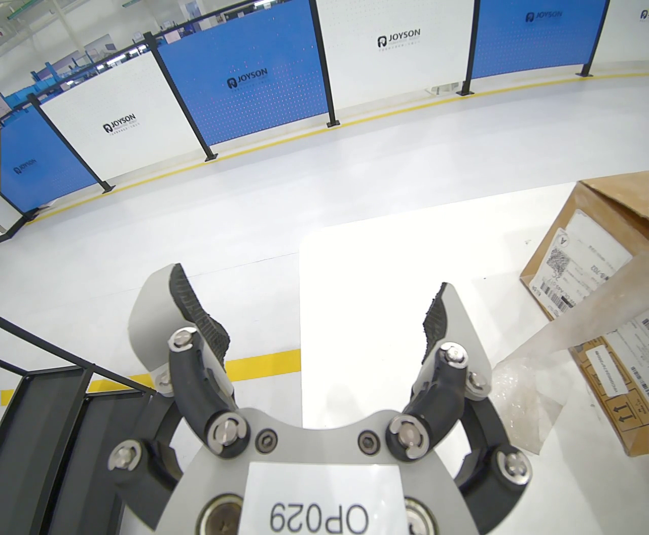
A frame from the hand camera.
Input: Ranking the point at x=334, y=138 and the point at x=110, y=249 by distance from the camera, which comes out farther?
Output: The more distant is the point at x=334, y=138.
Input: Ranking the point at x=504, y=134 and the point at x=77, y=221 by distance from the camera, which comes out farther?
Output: The more distant is the point at x=77, y=221.
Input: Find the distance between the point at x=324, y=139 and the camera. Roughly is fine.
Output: The point at x=324, y=139 sits about 8 ft away.
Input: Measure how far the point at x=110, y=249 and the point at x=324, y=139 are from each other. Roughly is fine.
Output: approx 7 ft
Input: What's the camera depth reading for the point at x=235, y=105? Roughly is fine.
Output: I'd say 8 ft.
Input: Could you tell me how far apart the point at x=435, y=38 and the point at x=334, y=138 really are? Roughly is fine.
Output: 4 ft
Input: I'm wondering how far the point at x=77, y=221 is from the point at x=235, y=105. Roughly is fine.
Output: Around 7 ft.
